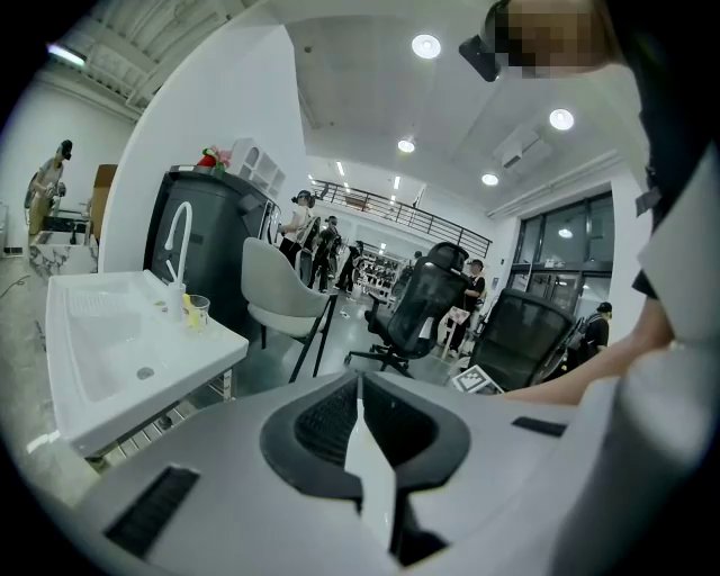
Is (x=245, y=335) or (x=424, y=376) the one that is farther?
(x=424, y=376)

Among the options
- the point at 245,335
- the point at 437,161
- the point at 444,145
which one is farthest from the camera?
the point at 437,161

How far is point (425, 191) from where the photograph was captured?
581.8 cm

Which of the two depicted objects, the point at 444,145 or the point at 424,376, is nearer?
the point at 424,376

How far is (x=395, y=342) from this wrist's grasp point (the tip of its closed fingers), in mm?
1080

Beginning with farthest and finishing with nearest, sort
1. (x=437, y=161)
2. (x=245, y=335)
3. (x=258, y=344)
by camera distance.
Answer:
(x=437, y=161) > (x=258, y=344) > (x=245, y=335)

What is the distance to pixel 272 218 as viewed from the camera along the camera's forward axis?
99.6cm

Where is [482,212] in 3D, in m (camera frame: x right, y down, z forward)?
(4.801, -2.974, 5.412)

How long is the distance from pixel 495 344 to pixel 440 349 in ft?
6.217

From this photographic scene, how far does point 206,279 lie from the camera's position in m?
0.636

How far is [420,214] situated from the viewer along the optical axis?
19.452ft

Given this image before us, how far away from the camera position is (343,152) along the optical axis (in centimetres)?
543.7

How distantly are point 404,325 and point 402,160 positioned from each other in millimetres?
6547

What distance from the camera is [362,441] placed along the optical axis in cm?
27.9

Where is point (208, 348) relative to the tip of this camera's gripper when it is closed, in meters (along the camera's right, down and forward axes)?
(-0.383, 0.097, 0.222)

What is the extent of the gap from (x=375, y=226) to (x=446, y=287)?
5204 mm

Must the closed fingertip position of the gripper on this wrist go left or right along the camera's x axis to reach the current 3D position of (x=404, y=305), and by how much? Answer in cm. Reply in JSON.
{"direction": "right", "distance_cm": 30.9}

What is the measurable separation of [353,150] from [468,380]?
7.389 metres

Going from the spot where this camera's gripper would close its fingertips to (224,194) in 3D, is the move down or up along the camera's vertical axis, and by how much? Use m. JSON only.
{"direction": "up", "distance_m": 0.485}

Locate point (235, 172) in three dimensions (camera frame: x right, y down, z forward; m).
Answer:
(-1.427, -1.354, 1.496)

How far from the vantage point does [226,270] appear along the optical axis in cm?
72.7

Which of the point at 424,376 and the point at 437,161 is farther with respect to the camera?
the point at 437,161

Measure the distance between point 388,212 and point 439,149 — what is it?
2.926 meters

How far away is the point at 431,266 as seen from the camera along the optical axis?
1.023m

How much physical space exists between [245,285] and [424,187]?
7193mm

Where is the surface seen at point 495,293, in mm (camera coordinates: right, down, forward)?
(4539, 150, 4728)

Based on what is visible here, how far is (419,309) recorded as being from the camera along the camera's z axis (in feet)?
3.726
